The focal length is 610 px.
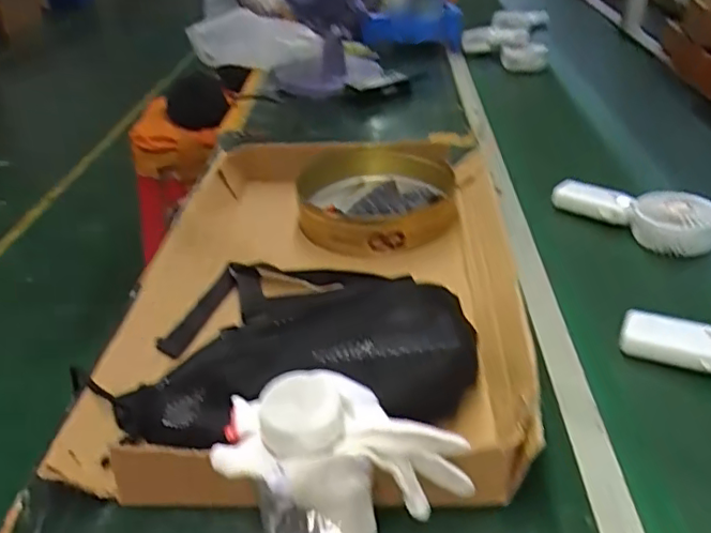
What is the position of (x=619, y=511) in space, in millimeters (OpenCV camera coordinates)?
(180, 167, 416)

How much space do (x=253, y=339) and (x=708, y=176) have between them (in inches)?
26.06

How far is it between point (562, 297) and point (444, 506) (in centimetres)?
41.8

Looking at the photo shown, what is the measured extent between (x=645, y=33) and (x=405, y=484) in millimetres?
1532

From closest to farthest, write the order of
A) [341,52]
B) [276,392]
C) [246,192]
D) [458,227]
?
[276,392], [458,227], [246,192], [341,52]

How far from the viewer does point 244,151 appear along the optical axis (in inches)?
30.02

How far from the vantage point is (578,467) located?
0.44 meters

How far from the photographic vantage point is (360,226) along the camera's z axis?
64.1 centimetres

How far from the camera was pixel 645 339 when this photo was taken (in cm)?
53.6

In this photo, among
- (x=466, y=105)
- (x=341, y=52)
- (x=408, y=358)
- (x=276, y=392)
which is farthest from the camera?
(x=341, y=52)

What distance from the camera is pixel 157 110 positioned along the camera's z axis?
55.51 inches

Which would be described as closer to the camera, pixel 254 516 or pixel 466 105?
pixel 254 516

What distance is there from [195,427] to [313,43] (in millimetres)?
915

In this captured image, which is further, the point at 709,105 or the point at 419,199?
the point at 709,105

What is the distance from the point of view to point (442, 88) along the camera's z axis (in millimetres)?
1089

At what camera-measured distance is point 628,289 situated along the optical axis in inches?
28.31

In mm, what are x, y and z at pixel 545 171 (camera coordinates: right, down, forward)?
(389, -194, 1249)

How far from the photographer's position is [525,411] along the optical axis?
0.42 m

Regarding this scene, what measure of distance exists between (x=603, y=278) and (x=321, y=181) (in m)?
0.37

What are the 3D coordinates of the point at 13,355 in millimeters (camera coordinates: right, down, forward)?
(-868, 226, 1542)

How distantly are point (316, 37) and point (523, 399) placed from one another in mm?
913

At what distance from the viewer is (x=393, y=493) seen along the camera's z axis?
1.349ft

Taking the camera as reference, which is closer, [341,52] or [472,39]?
[341,52]
